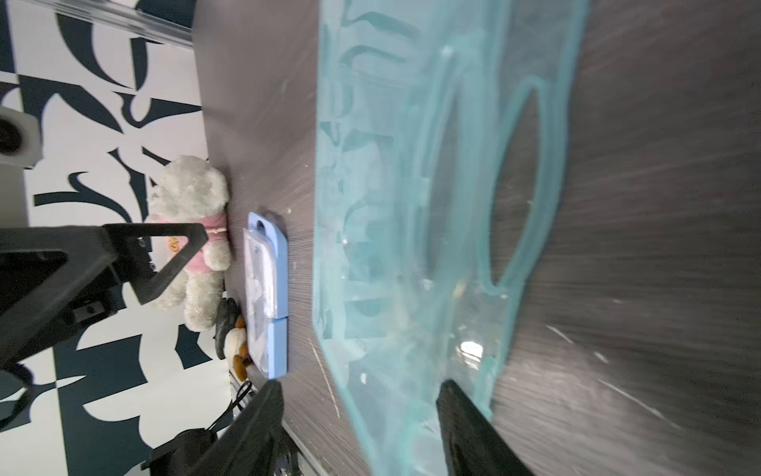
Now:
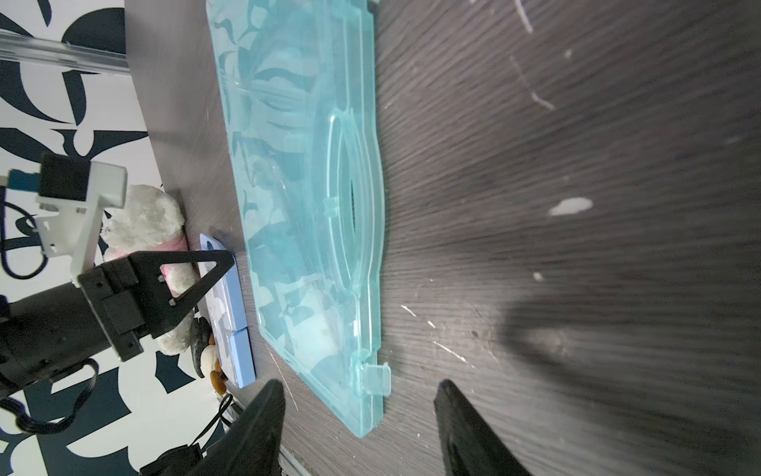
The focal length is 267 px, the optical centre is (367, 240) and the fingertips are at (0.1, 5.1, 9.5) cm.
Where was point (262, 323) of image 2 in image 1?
[316, 315]
